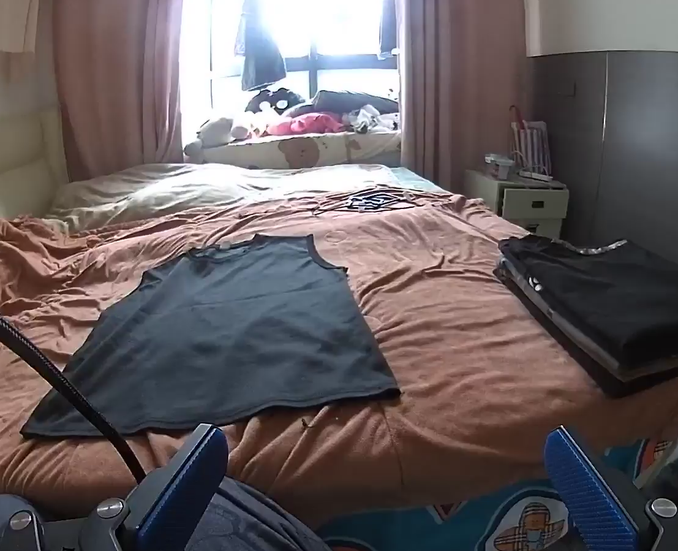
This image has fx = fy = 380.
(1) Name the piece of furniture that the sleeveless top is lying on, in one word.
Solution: Bed
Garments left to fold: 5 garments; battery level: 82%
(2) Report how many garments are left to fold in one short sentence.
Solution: There are 5 garments left to fold.
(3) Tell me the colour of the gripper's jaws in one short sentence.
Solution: The gripper's jaws are blue.
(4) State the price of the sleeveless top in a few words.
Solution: Can't tell from the photo.
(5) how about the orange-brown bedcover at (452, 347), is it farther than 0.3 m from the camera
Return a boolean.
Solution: true
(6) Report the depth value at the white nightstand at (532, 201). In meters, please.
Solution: 1.60 m
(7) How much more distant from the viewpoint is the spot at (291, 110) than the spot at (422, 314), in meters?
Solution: 1.52 m
